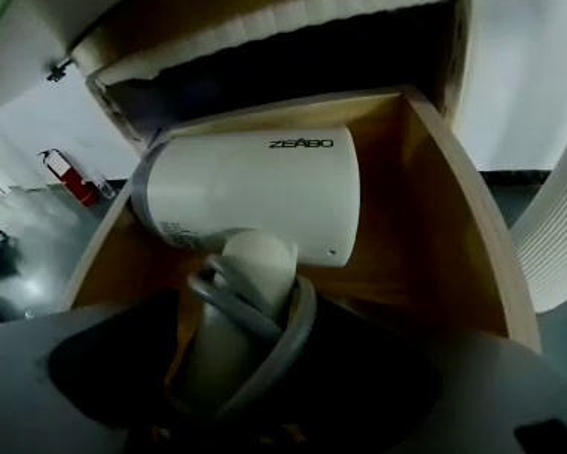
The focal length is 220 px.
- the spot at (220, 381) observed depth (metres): 0.071
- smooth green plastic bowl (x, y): not found
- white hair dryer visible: yes
